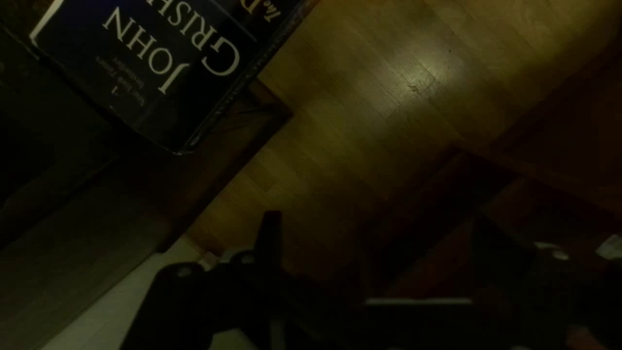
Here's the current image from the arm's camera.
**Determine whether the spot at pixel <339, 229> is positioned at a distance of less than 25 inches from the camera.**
No

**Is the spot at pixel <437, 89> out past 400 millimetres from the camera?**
Yes

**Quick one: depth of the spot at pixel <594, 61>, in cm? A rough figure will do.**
Approximately 97 centimetres

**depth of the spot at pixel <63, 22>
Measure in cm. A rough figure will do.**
Approximately 20 centimetres

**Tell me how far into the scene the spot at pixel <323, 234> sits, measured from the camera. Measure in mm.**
Approximately 1140 millimetres

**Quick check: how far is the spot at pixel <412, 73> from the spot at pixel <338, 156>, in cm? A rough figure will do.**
Approximately 32 centimetres

